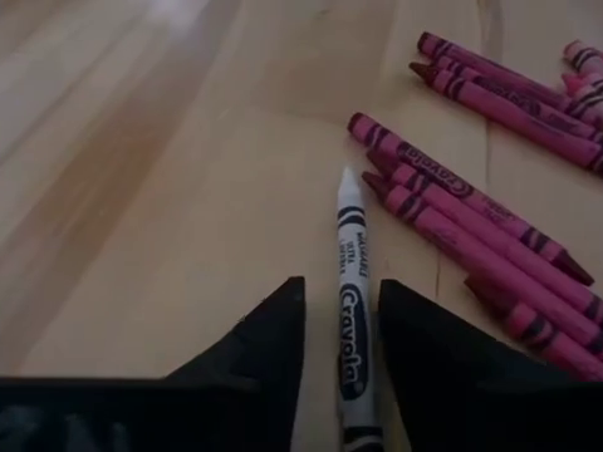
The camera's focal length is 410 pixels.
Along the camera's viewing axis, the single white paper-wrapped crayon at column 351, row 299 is 0.106 m out.
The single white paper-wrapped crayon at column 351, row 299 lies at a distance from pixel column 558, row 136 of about 0.106 m.
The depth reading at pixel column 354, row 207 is 0.124 m.
